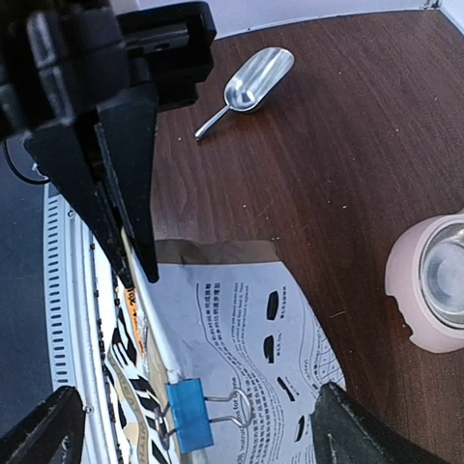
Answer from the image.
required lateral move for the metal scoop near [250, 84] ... right
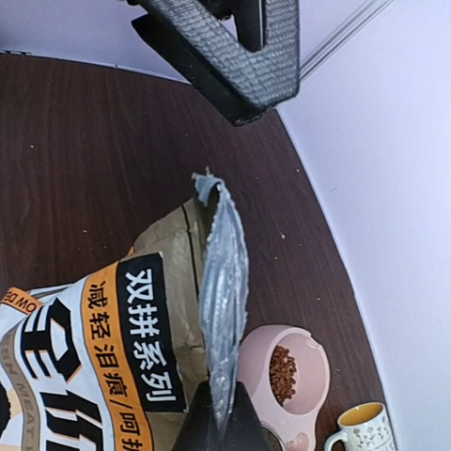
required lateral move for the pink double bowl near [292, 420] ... right
